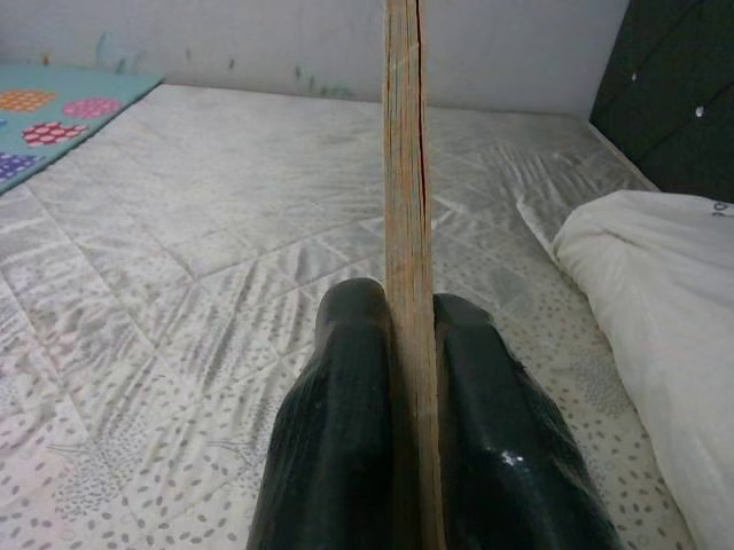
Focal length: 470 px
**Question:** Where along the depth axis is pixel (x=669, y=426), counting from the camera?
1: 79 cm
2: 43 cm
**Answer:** 2

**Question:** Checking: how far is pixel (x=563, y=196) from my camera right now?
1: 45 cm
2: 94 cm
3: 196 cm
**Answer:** 2

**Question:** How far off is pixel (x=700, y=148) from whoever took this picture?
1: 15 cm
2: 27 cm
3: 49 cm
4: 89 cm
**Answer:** 4

